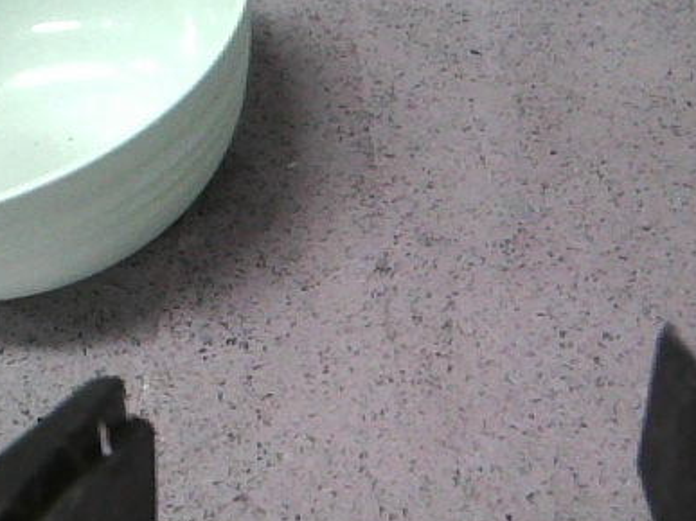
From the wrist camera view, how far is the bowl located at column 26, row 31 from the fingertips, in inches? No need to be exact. About 13 in.
